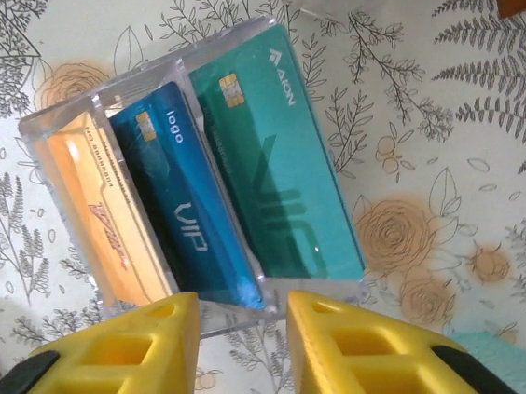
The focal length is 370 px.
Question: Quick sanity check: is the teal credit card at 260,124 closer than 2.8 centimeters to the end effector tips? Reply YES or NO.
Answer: NO

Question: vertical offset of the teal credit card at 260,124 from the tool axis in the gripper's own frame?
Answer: up: 3.3 centimeters

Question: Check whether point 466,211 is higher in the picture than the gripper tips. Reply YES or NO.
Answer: YES

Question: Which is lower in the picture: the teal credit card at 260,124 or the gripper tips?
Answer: the gripper tips

